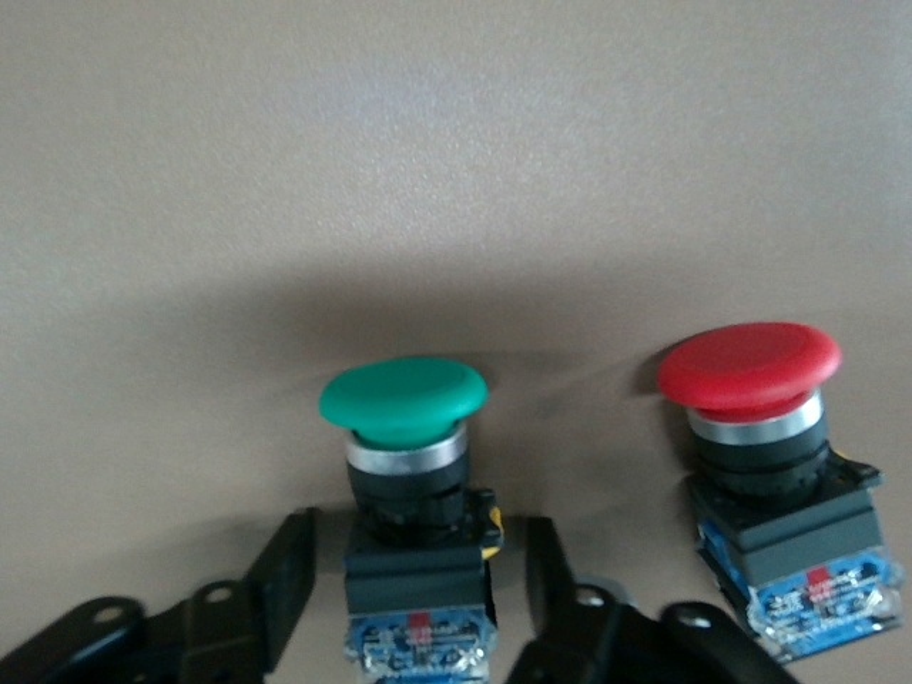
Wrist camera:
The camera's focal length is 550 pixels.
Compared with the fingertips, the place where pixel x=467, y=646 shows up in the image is lower.
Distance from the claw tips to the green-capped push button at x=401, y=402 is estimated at 6.0 centimetres.
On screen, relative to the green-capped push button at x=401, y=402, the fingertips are lower.
